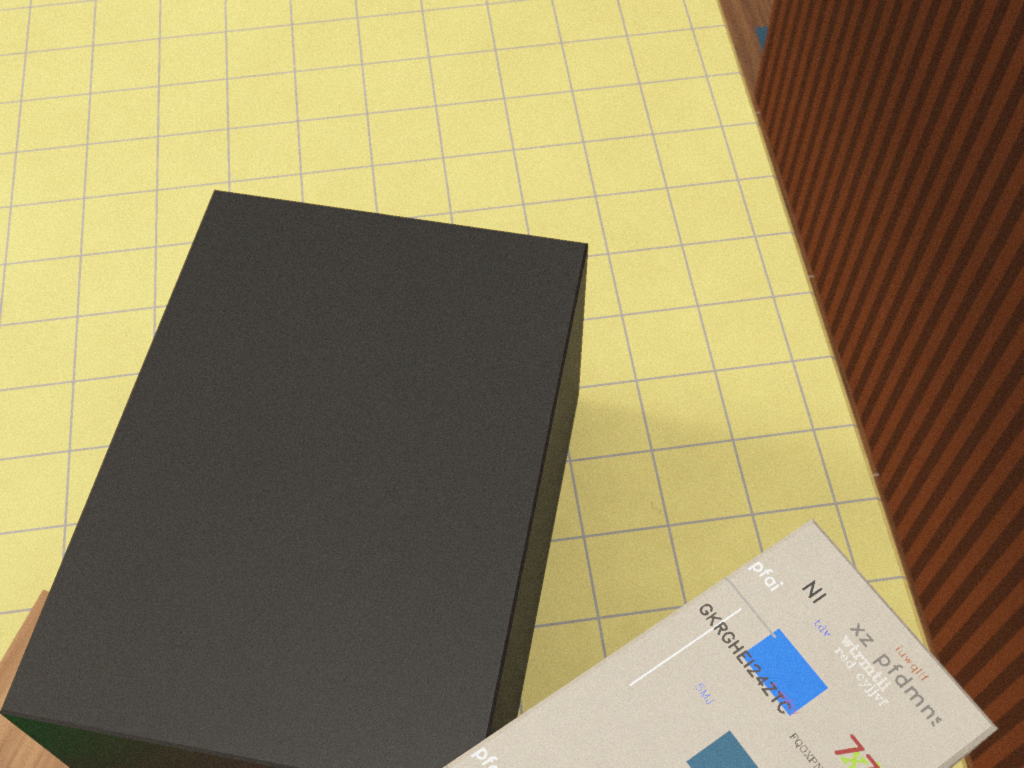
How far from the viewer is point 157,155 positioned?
0.485 meters

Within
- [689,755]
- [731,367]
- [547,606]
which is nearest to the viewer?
[689,755]

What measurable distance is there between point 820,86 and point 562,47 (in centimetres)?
91.3

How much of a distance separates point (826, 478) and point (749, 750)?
0.243 m

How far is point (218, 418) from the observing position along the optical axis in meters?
0.321

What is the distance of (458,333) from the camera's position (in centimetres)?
33.4

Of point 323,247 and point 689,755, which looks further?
point 323,247

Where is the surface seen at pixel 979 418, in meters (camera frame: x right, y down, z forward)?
(0.401, 0.030, 1.051)

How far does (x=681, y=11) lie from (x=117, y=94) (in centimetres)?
23.8

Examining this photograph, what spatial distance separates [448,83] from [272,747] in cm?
30.7

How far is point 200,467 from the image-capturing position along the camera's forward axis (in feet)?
1.028

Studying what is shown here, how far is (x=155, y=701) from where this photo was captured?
28.2cm

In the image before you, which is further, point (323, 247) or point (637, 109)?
point (637, 109)

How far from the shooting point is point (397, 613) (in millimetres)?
292

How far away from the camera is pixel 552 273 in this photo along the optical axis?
344 mm

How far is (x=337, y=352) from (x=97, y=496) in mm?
72

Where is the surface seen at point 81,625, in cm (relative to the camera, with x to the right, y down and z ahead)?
(-10.2, 5.7, 29.2)

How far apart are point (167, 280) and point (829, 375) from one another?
0.242 metres

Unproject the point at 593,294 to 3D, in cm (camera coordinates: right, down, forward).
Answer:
(3.0, -3.3, 44.7)

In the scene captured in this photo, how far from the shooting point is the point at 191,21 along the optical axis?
524 millimetres

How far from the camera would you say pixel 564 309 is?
0.337 m

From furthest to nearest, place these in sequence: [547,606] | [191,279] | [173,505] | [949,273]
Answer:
[949,273] > [547,606] > [191,279] > [173,505]
